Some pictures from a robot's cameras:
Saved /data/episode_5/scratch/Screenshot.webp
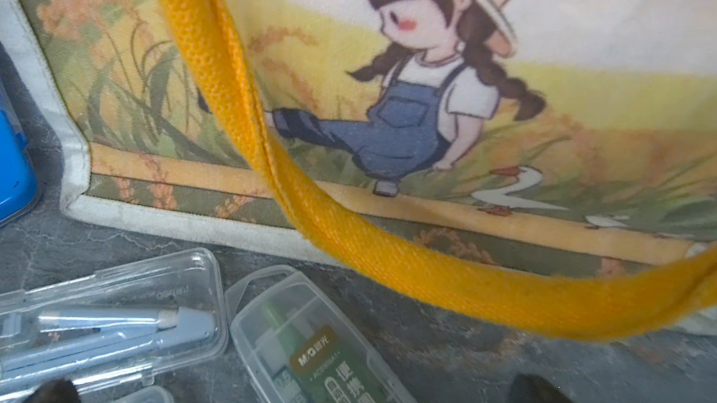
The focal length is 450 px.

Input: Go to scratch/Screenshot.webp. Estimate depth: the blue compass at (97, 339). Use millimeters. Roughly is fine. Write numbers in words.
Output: one hundred ninety-two millimetres
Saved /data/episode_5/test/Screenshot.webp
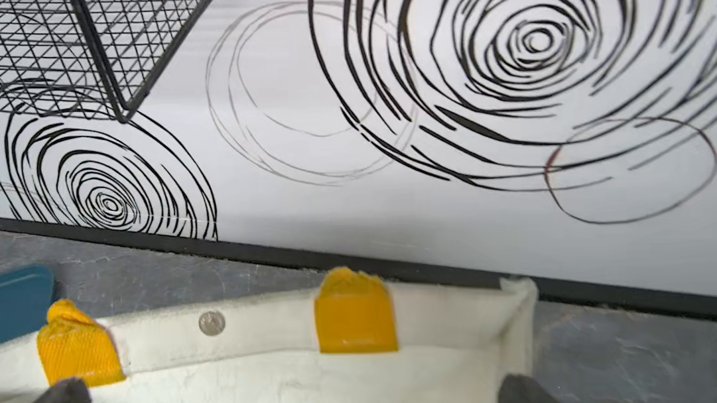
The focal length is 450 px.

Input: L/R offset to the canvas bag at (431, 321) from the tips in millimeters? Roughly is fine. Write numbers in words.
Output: sixty-three millimetres right
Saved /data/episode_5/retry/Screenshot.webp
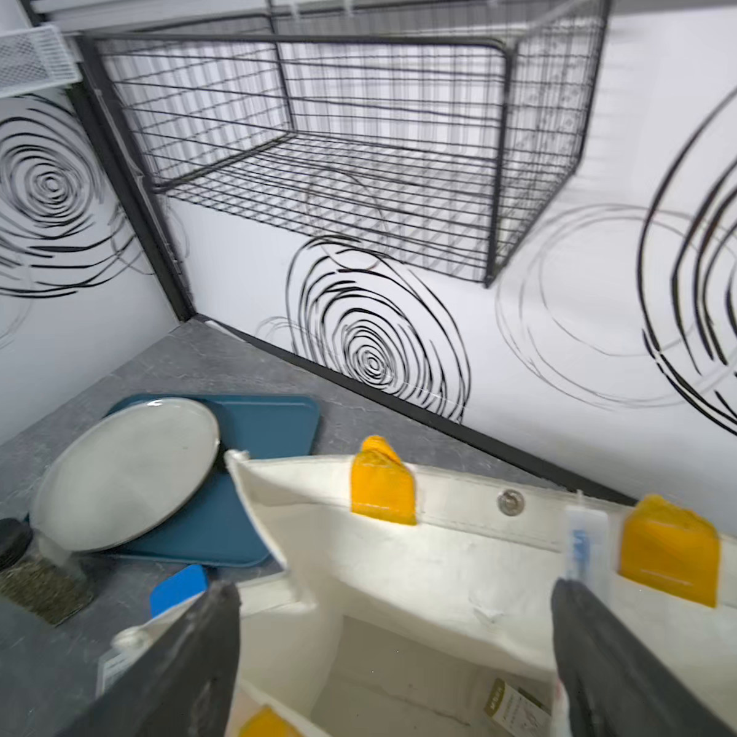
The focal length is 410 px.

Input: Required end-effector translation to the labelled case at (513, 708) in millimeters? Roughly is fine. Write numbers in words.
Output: eighty-four millimetres right, then two hundred fifty millimetres down, then one hundred one millimetres forward
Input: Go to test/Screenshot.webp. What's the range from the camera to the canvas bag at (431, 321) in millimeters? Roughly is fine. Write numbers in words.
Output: two hundred ten millimetres
